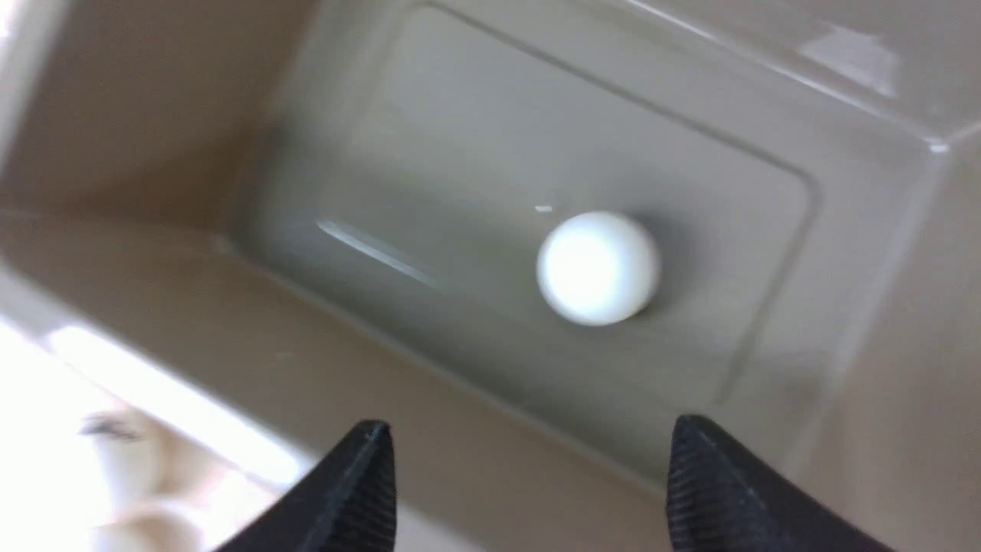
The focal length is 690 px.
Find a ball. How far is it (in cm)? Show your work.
Pixel: (598, 254)
Edge pixels: (537, 268), (660, 268)
Apparent size = 660 − 537 = 123 px
Actual size ≈ 4.1 cm
Distance from the camera = focal length × actual size ÷ apparent size = 690 × 4.1 ÷ 123 = 23.0 cm
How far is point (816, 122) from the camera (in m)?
0.254
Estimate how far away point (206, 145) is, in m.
0.265
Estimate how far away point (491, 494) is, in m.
0.203
